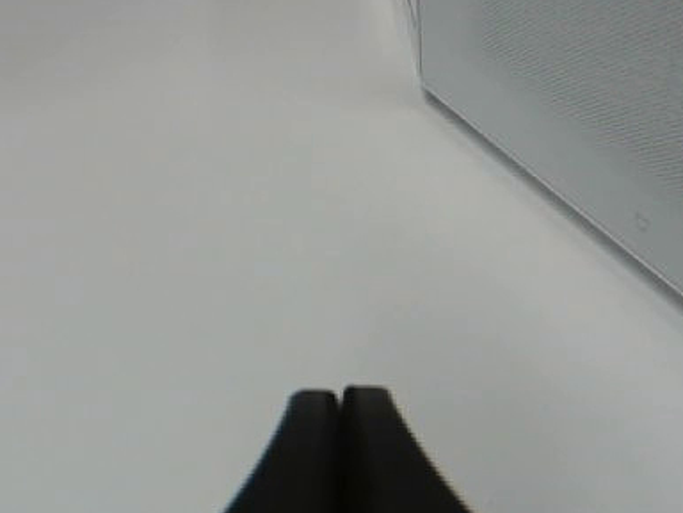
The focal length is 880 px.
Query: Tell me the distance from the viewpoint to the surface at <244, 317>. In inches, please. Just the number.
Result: 17.9
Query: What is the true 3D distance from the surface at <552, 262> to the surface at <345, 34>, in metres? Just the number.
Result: 0.239
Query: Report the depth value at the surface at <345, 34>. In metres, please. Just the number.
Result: 0.603
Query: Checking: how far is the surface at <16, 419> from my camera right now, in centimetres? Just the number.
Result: 42.7
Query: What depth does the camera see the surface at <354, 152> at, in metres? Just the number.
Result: 0.526
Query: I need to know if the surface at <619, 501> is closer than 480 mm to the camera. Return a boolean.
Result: True
